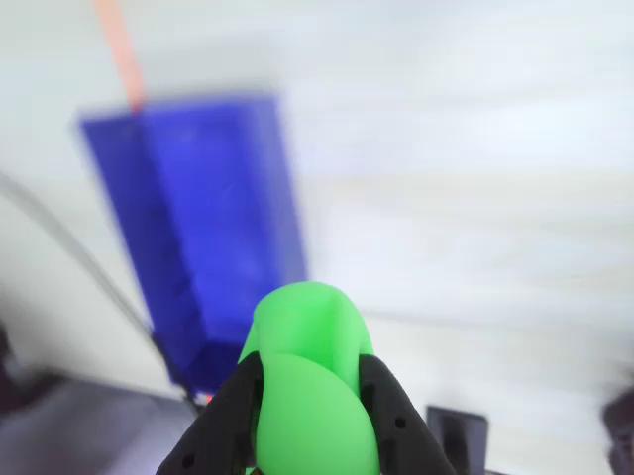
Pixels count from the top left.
camera to pixel x=326, y=90 distance pls
In centimetres, please. Leave out the unit.
23.6

Is pixel x=576, y=269 further away from the camera than pixel x=30, y=91? (Y/N)
N

Find how much deeper pixel x=328, y=40 is than pixel x=531, y=74 in this image. In centimetres, please. Leave out the unit.
3.1

Given pixel x=457, y=339 and pixel x=521, y=206, return the one farther from the camera.
pixel x=457, y=339

Determine the distance from pixel x=576, y=269 to pixel x=326, y=90. In centimetres, please. Leave out the unit.
19.9

How far is pixel x=328, y=40 away from pixel x=531, y=74, in centimetres? Leave out the unit.
12.3

